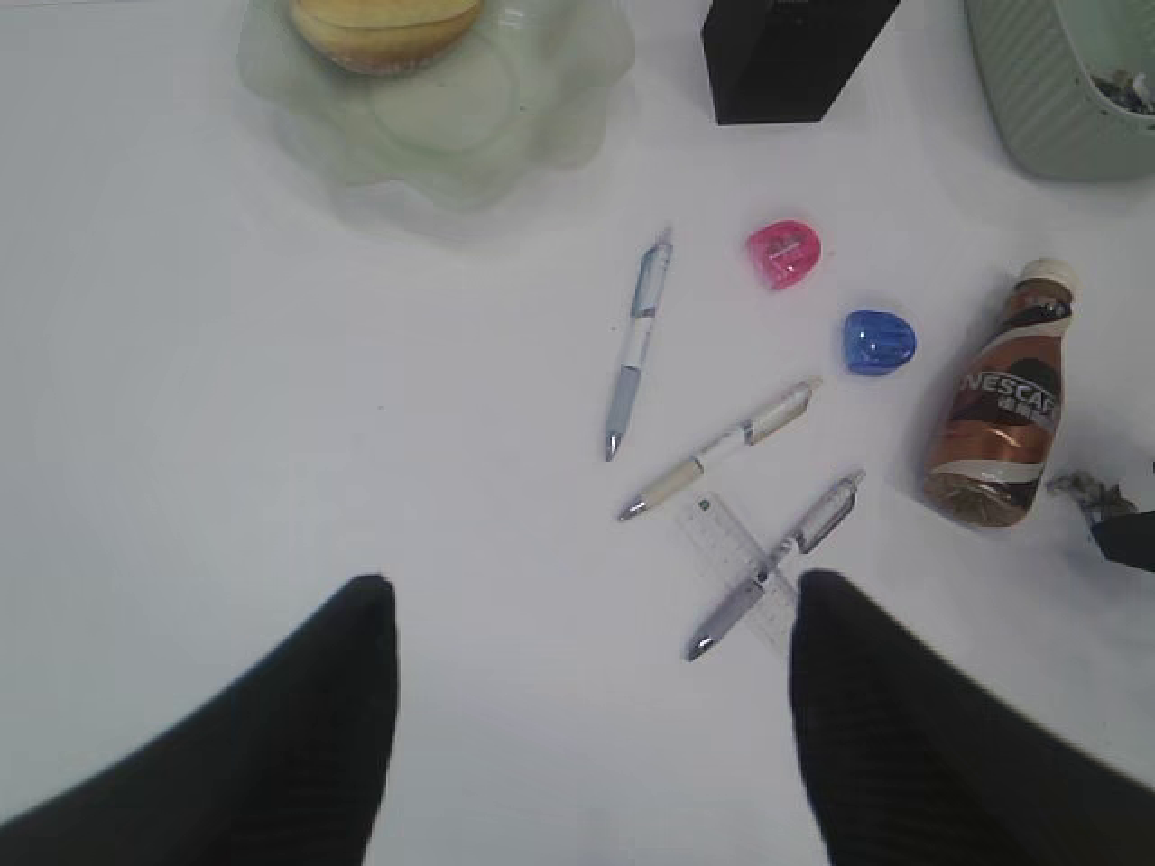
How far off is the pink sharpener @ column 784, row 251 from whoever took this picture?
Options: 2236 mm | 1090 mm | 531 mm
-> 531 mm
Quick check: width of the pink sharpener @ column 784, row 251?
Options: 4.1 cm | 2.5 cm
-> 4.1 cm
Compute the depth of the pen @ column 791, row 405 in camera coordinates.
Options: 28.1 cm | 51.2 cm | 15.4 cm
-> 51.2 cm
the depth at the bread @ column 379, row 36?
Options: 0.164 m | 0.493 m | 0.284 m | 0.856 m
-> 0.493 m
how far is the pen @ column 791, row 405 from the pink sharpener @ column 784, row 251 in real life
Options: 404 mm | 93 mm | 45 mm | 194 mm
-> 93 mm
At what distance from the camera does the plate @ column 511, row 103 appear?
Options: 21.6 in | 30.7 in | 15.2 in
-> 21.6 in
